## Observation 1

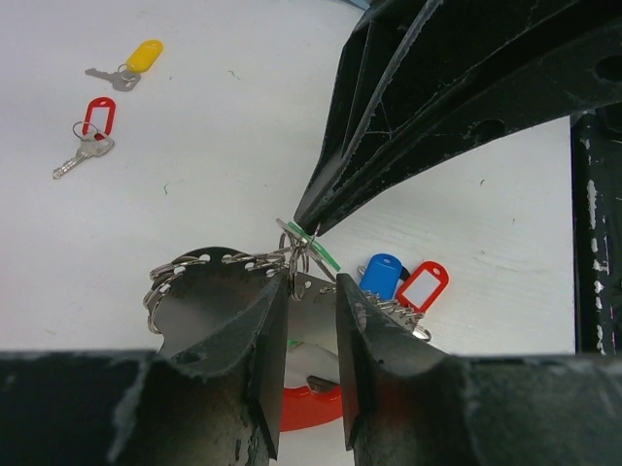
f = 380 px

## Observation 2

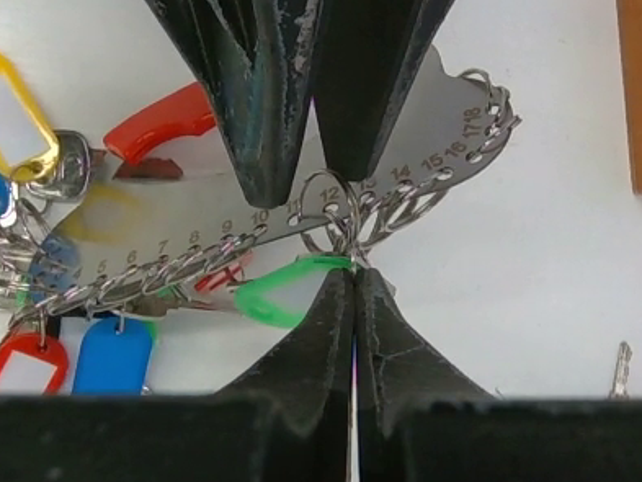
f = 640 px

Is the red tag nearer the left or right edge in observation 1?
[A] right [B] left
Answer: A
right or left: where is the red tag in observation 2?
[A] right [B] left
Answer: B
